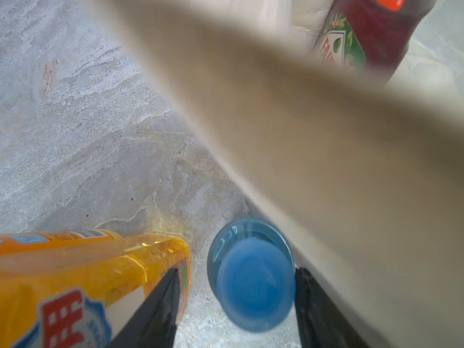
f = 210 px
Query: Tell me the sideways distance I'd have to cover to line up with the blue dish soap bottle @ (253, 274). In millimeters, please. Return JSON. Count right as positive.
Result: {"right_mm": 4}
Query: distance from camera to the blue dish soap bottle @ (253, 274)? In millimeters, please. Return JSON.
Result: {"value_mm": 84}
Query: Wrist camera view: which way, up or down, to aim the gripper at the blue dish soap bottle @ (253, 274)? Return JSON.
Result: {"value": "up"}
